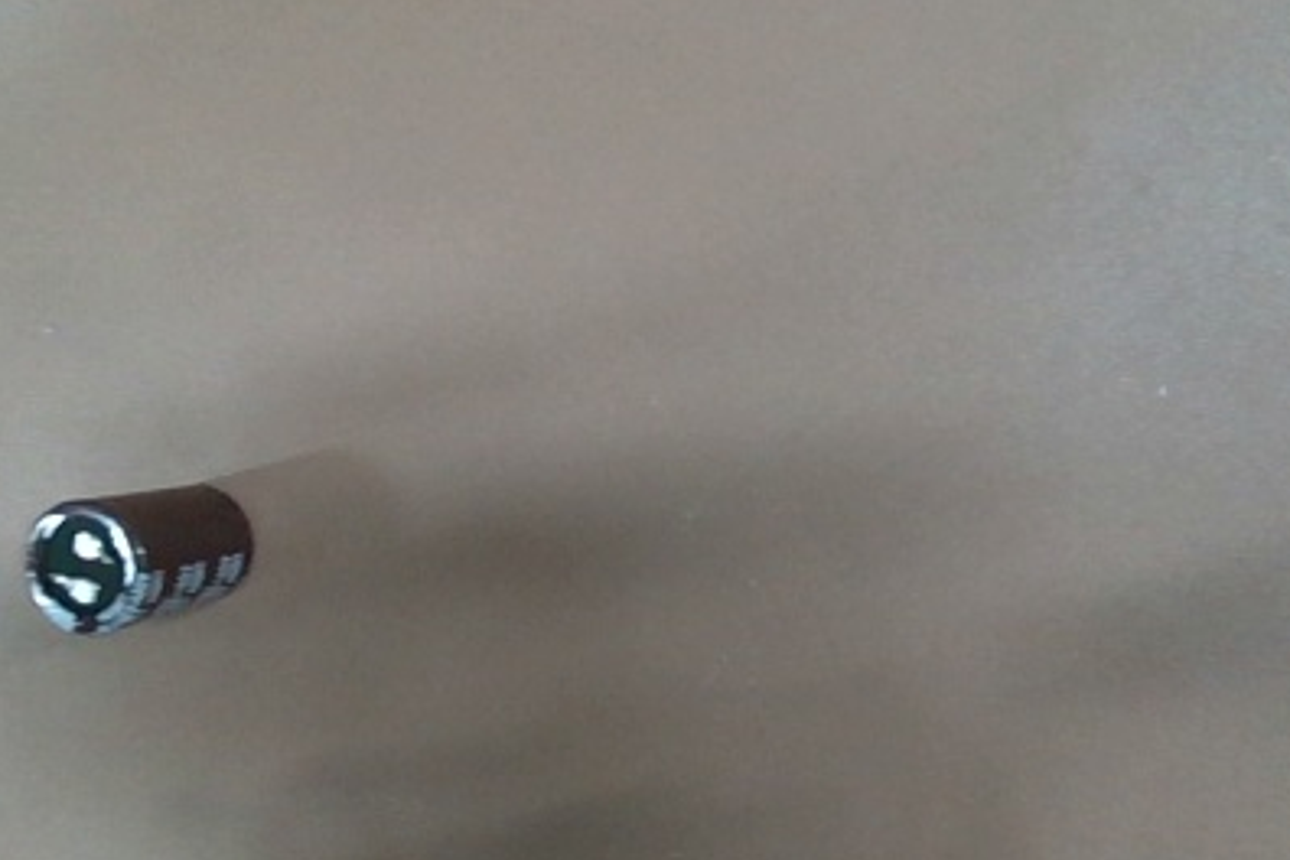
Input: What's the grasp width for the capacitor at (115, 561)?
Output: About 2.8 cm
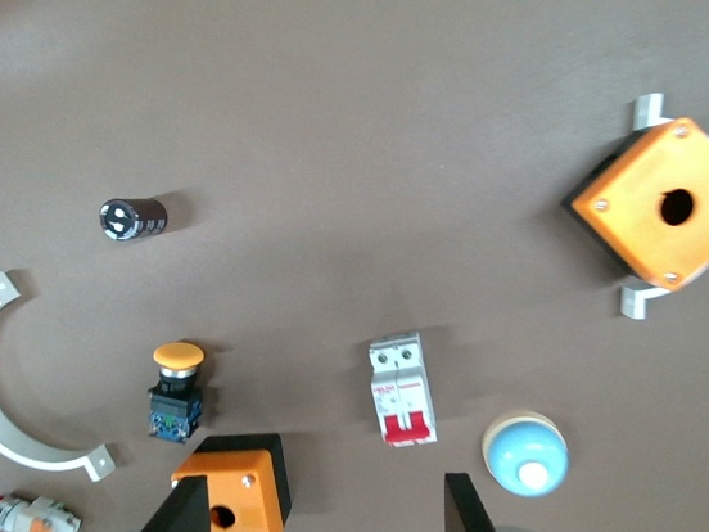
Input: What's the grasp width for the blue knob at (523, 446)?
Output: About 6.0 cm
